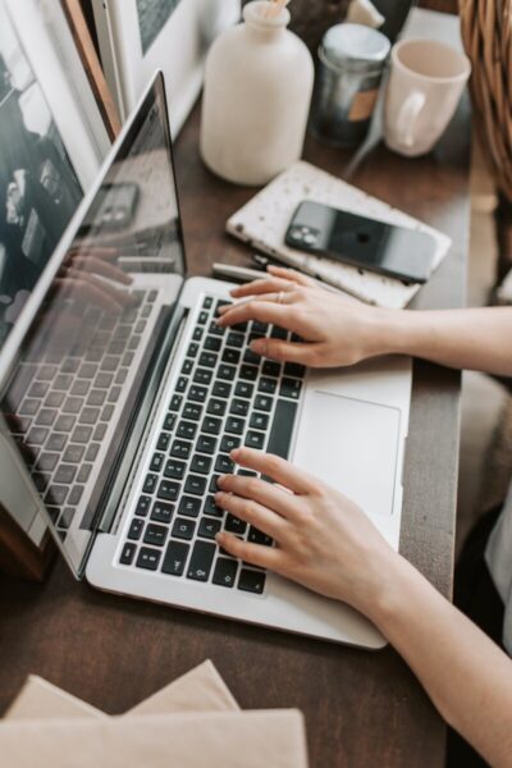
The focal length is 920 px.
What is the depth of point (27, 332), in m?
0.604
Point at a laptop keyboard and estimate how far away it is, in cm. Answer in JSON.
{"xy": [204, 447], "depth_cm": 79.1}
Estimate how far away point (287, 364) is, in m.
0.859
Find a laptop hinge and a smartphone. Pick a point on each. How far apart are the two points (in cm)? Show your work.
Laptop hinge: pixel (142, 426), depth ≈ 79.5 cm
Smartphone: pixel (362, 242), depth ≈ 94.8 cm
Offset across the image ≈ 27.7 cm
Depth offset = 94.8 - 79.5 = 15.3 cm
Distance = √(offset across the image² + depth offset²) = √(27.7² + 15.3²) = 31.6 cm
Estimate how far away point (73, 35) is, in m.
0.745
